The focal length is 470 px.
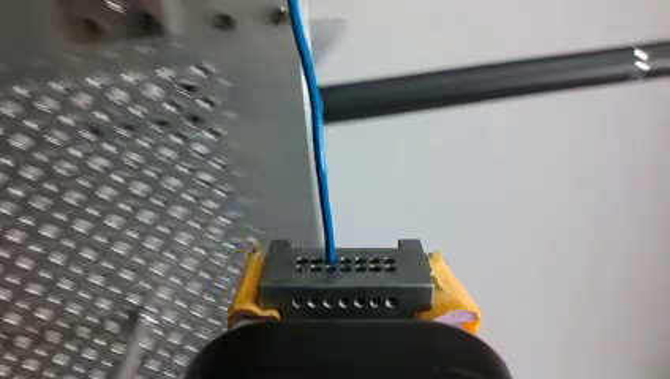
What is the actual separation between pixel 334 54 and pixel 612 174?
0.859 ft

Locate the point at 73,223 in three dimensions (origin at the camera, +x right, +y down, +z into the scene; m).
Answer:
(-0.169, 0.013, 0.307)

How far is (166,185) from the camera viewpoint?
12.15 inches

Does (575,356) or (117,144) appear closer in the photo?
(117,144)

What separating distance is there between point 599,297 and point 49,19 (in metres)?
0.493

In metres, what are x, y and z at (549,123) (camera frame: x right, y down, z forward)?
(0.168, -0.063, 0.379)

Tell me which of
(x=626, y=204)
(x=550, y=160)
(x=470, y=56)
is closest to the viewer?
(x=470, y=56)

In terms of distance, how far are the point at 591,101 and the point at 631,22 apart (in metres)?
0.063

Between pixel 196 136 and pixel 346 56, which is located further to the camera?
pixel 346 56

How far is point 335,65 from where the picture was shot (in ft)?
1.078

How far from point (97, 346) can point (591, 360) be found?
0.463m

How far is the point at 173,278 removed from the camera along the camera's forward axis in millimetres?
334

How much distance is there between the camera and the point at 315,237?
13.41 inches

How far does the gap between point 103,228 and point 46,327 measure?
0.087 m

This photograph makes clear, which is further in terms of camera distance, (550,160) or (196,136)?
(550,160)

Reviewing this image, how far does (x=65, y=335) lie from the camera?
335mm

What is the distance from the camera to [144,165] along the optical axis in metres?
0.301

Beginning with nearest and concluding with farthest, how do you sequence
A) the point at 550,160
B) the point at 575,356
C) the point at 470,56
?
the point at 470,56 → the point at 550,160 → the point at 575,356

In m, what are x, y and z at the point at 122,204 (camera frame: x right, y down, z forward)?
(-0.139, 0.001, 0.308)

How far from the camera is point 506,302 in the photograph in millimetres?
441

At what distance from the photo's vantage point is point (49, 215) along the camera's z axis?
0.993 ft

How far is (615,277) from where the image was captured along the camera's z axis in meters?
0.450

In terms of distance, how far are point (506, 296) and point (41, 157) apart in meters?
0.383
